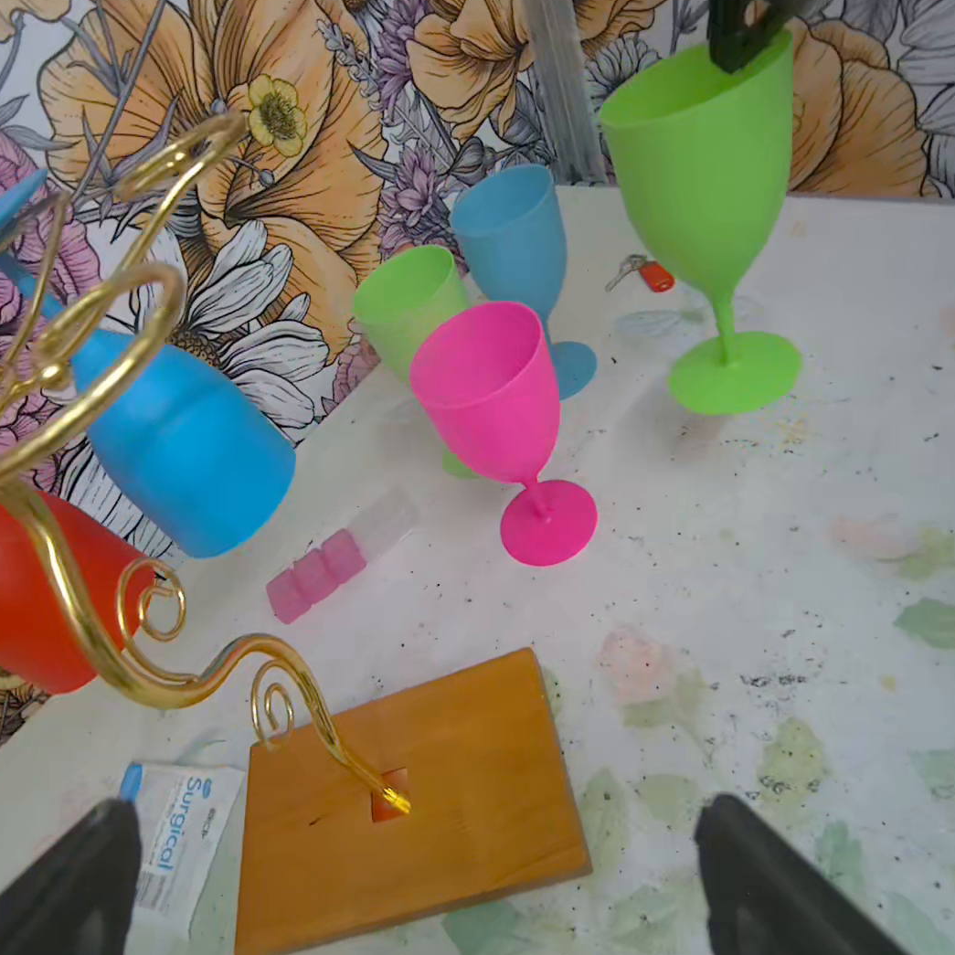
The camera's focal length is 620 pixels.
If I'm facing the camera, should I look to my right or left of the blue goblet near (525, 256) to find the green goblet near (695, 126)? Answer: Left
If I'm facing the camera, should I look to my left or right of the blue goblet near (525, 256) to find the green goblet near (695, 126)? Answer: Left
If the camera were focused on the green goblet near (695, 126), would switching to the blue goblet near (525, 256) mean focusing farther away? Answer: Yes
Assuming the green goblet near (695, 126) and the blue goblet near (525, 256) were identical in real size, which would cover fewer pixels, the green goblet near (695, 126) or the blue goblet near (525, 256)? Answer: The blue goblet
